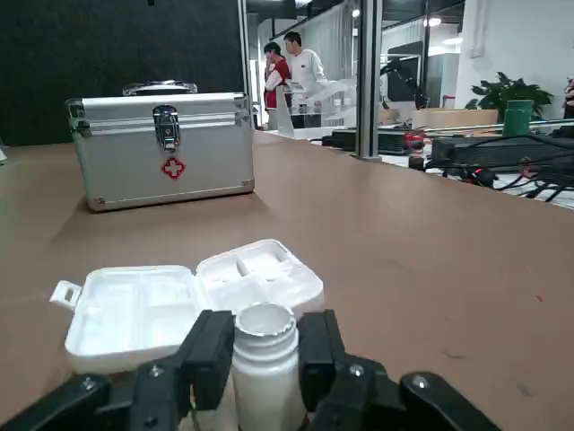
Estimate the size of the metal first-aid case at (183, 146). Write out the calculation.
Physical size ~ 24.2 cm
Edge pixels: (78, 156), (250, 140)
Size in the image = sqrt((250 - 78)**2 + (156 - 140)**2) = 173 px
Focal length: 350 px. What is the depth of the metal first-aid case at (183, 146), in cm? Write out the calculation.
Depth = focal length * physical size / size in the image = 350 * 24.2 / 173 = 49.0 cm
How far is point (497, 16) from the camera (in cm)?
379.4
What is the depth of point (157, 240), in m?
0.394
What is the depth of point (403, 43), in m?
5.125
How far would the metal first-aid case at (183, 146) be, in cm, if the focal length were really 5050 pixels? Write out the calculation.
Depth = focal length * physical size / size in the image = 5050 * 24.2 / 173 = 706.4 cm
